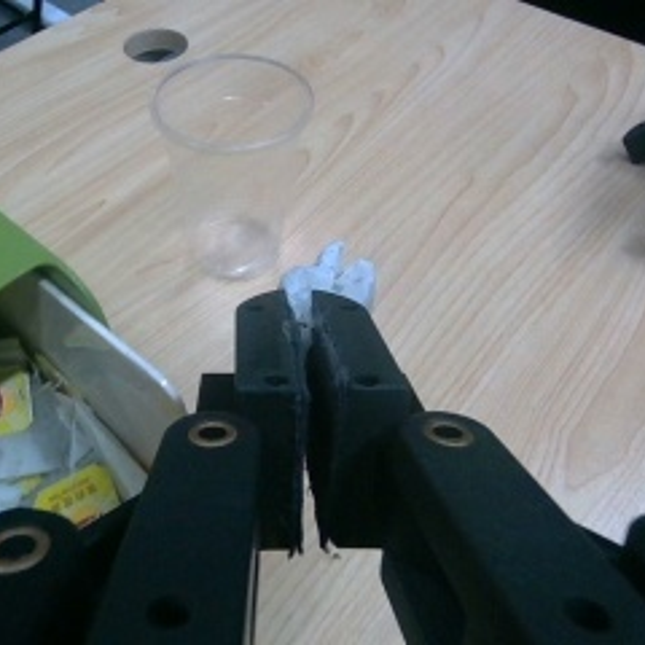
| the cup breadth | 6 centimetres. |
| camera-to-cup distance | 29 centimetres. |
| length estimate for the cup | 10 centimetres. |
